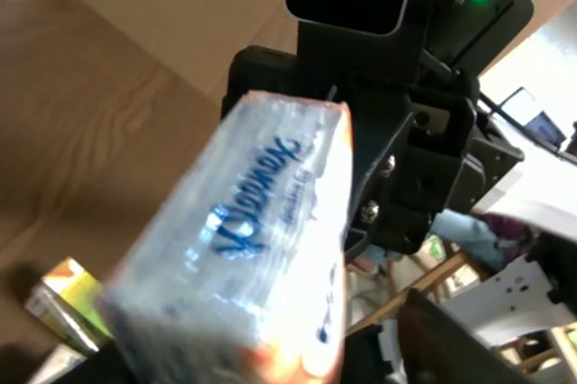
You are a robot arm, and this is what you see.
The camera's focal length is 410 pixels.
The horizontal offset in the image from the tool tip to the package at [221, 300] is 0.8 centimeters to the left.
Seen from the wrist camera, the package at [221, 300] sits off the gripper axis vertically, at 3.1 centimeters up.
